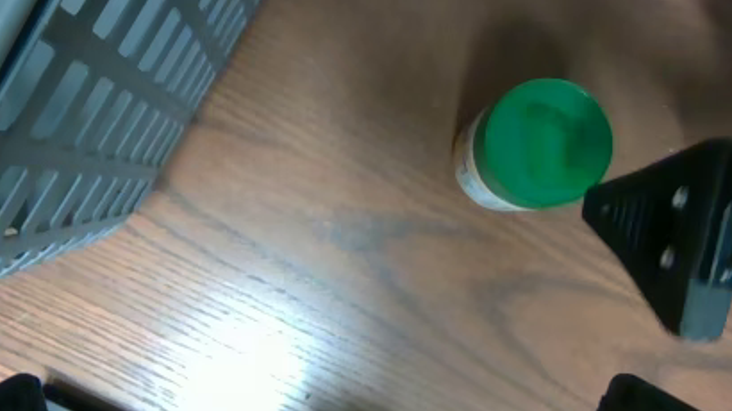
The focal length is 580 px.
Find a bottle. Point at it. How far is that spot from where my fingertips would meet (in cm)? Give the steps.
Where the fingertips would meet: pixel (310, 406), depth ≈ 9.5 cm
Bottle: pixel (536, 143), depth ≈ 29.3 cm
Ahead = object depth − fingertip depth = 29.3 − 9.5 = 19.8 cm
Right of the fingertips ≈ 11.2 cm
Down from the fingertips ≈ -6.2 cm
Distance = √(ahead² + right² + down²) = √(19.8² + 11.2² + (-6.2)²) = 23.6 cm
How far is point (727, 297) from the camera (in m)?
0.189
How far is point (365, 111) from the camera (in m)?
0.382
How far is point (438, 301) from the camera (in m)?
0.377
